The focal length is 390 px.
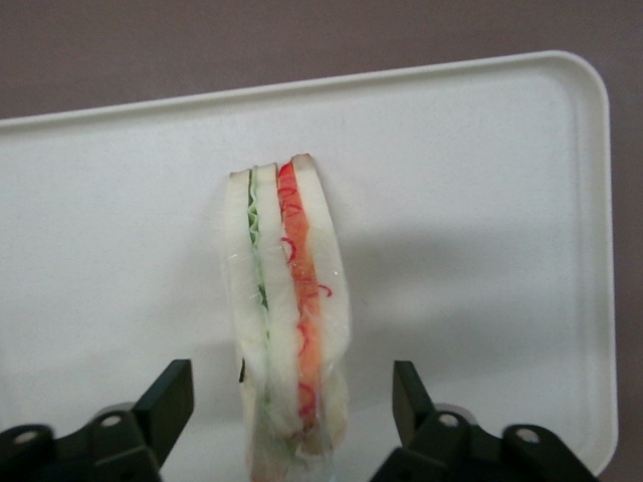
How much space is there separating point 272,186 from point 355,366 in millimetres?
119

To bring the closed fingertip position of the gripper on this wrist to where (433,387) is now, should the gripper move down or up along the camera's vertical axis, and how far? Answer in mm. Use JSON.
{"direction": "down", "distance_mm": 35}

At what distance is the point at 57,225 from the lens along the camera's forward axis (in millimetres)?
212

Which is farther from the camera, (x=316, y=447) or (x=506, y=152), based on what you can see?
(x=506, y=152)

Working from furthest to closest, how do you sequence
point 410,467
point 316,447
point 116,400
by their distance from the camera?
point 116,400
point 316,447
point 410,467

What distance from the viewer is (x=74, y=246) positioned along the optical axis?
0.214 metres

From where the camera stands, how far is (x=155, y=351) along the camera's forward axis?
8.86 inches

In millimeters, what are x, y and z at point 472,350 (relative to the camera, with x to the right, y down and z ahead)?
(91, 64, 238)

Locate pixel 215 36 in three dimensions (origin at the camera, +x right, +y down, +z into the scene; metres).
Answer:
(-0.058, -0.112, 0.206)

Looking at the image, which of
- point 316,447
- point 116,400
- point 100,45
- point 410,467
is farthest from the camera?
point 116,400

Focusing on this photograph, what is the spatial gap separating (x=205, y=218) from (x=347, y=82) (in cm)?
10.7

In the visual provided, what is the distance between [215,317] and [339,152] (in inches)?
4.65

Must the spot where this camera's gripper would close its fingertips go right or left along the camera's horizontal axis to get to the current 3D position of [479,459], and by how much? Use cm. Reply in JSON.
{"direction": "right", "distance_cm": 5.2}

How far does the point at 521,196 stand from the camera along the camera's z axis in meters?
0.227

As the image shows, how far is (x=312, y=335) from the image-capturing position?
14.6 cm

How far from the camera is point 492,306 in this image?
0.235m

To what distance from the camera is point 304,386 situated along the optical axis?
14.0 centimetres

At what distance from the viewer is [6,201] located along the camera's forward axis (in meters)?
0.208

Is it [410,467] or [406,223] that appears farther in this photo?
[406,223]

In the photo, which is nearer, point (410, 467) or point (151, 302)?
point (410, 467)

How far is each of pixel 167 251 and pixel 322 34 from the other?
0.480ft

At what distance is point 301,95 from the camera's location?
212 millimetres

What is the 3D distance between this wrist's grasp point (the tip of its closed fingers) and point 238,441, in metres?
0.106

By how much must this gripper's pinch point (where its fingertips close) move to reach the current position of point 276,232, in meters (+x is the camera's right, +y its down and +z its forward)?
(-0.008, -0.058, 0.002)

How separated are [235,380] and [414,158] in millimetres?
166

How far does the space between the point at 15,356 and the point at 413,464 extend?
9.34 inches

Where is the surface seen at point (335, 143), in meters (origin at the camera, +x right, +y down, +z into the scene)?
(0.006, -0.057, 0.217)
